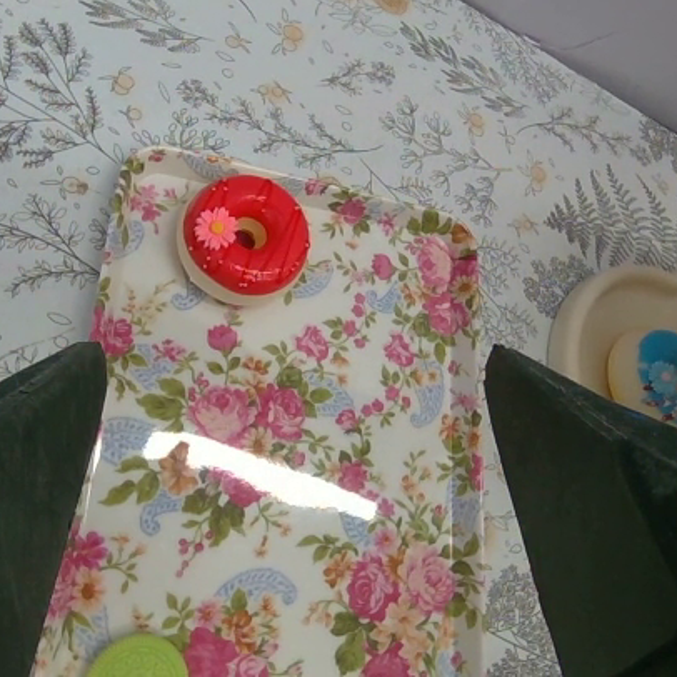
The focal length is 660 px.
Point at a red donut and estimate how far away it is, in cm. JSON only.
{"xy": [242, 227], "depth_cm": 32.8}
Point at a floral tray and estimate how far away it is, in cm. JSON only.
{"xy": [279, 514], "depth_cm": 32.1}
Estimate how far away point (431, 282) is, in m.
0.395
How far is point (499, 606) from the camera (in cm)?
35.5
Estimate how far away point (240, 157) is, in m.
0.374
